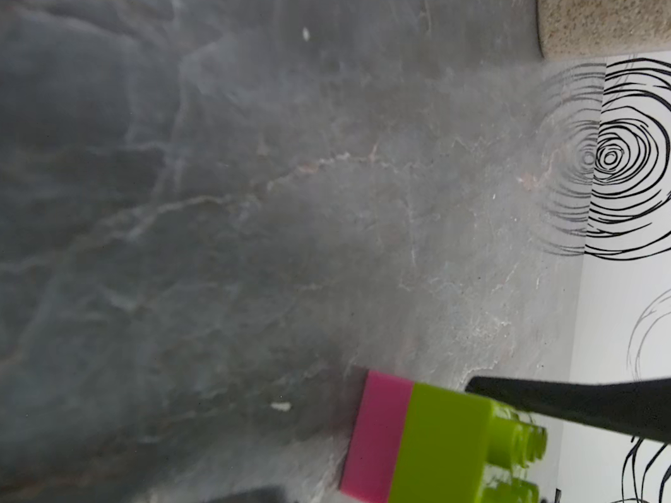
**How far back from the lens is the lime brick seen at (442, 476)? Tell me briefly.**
It's about 8.1cm away.

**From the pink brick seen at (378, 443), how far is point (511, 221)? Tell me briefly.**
Around 16.2cm, point to point.

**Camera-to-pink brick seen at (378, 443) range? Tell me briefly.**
11.0cm, roughly.

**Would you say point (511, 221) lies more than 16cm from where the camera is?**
yes

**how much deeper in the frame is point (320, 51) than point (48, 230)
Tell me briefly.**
I'd say 3.6cm.

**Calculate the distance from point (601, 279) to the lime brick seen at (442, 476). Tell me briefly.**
Somewhere around 64.7cm.

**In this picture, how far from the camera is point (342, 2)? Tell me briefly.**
About 9.9cm.

